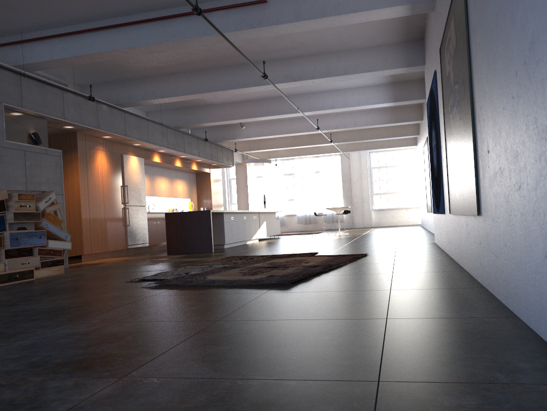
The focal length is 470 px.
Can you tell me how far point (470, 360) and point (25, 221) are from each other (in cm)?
657

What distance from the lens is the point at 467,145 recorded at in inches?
166

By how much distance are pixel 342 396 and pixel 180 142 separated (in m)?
12.5

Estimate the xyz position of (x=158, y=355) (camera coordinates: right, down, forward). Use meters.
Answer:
(-0.68, 0.70, 2.38)

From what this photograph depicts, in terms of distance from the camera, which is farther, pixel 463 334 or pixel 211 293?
pixel 211 293

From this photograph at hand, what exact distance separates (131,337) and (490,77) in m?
2.81

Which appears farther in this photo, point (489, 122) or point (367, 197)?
point (367, 197)

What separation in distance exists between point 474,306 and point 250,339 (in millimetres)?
1504

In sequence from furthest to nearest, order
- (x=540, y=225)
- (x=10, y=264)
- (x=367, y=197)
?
(x=367, y=197)
(x=10, y=264)
(x=540, y=225)

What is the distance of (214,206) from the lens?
1687 cm

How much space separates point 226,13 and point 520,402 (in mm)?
6814

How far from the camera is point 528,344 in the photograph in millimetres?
2185

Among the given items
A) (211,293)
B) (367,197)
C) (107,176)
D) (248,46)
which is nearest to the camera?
(211,293)

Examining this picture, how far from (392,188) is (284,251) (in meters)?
15.1

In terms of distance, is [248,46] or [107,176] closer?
[248,46]

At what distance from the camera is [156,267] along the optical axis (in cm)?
760

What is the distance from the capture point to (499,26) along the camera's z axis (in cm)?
279

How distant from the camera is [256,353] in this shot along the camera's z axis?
91.1 inches

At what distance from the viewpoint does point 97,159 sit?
10458mm

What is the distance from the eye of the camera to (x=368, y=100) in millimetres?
12295

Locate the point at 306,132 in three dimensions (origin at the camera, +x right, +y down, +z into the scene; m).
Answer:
(0.44, -2.76, 15.66)

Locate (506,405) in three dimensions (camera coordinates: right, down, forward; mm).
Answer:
(690, 614, 1532)

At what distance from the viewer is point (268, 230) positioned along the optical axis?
15.8 meters
